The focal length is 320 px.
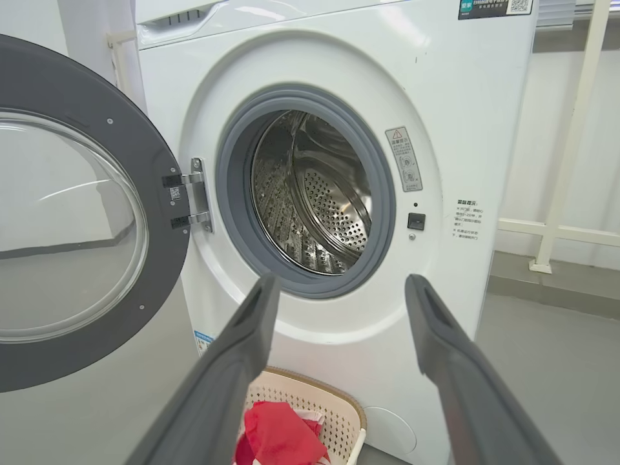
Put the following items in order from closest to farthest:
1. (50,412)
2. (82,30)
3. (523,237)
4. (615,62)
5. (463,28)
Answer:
(463,28) < (50,412) < (615,62) < (523,237) < (82,30)

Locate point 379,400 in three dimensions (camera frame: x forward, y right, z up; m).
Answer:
(0.498, 0.110, -0.266)

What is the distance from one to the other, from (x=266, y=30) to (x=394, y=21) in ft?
0.556

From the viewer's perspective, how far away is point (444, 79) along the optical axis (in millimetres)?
319

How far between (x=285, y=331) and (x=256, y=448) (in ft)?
0.581

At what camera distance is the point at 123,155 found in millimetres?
472

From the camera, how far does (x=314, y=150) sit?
2.638 ft

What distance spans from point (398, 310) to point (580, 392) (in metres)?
0.545

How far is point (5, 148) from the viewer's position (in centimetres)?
37.0

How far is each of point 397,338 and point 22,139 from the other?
0.531 meters

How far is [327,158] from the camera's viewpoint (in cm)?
79.9

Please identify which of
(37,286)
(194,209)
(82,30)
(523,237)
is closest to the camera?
(37,286)

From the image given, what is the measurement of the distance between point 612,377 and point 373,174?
0.768 metres

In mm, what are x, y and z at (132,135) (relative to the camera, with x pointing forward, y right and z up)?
(476, -258, 141)

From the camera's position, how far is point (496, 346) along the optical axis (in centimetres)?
77.2

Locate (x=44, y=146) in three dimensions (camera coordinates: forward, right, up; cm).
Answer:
(39.4, -32.1, 10.4)

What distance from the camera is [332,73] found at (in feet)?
1.285

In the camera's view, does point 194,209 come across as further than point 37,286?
Yes

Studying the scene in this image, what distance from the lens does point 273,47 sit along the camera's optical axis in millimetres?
420

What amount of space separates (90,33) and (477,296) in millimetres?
1891

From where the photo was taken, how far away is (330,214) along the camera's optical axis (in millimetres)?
845

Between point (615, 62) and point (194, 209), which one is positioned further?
point (615, 62)
